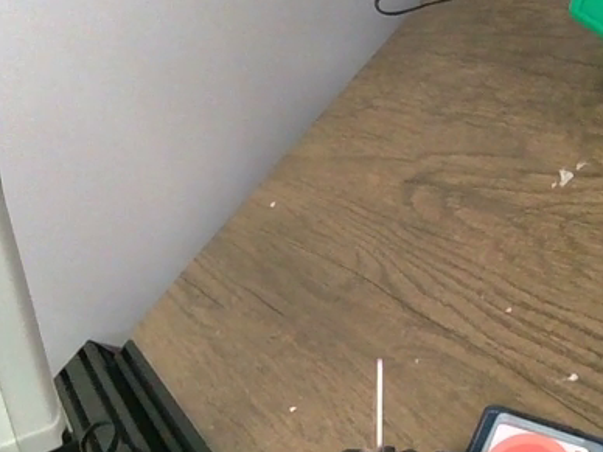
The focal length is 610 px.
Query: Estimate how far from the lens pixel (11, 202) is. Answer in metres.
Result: Somewhere near 0.651 m.
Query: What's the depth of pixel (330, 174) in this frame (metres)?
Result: Roughly 0.627 m from the viewpoint.
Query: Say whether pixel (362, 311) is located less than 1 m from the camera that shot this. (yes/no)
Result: Yes.
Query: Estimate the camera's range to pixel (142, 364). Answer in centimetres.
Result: It's about 62.3 cm away.
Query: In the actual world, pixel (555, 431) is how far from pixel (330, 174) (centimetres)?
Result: Estimated: 37.3 cm.
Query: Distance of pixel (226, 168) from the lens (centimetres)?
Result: 75.6 cm.
